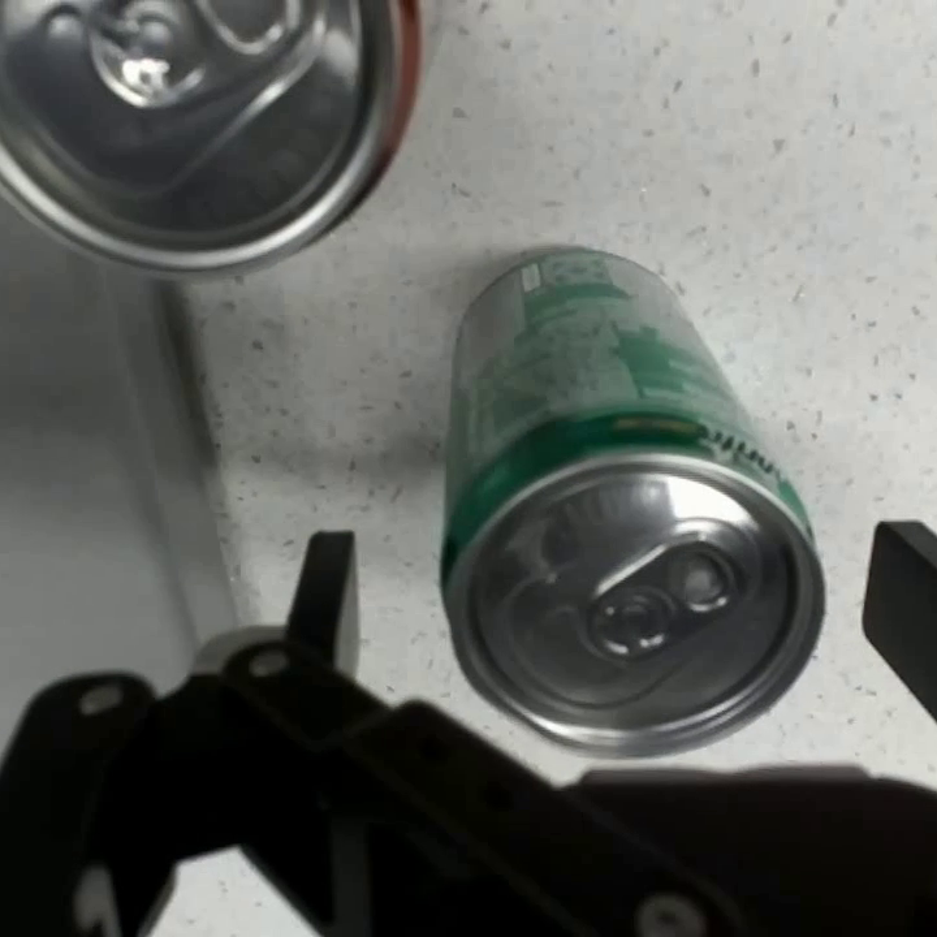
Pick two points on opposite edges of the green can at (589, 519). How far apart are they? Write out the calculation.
True span ≈ 5.2 cm
Edge pixels: (447, 607), (749, 422)
Span in the image = √((749 − 447)² + (607 − 422)²) = 354 px
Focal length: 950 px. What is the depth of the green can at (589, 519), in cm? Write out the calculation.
Distance = focal length × true span ÷ span in the image = 950 × 5.2 ÷ 354 = 14.0 cm
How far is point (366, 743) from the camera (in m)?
0.091
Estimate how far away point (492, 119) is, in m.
0.205
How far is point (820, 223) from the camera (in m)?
0.212
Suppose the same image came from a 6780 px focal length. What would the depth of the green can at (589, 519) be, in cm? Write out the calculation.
Distance = focal length × true span ÷ span in the image = 6780 × 5.2 ÷ 354 = 99.6 cm
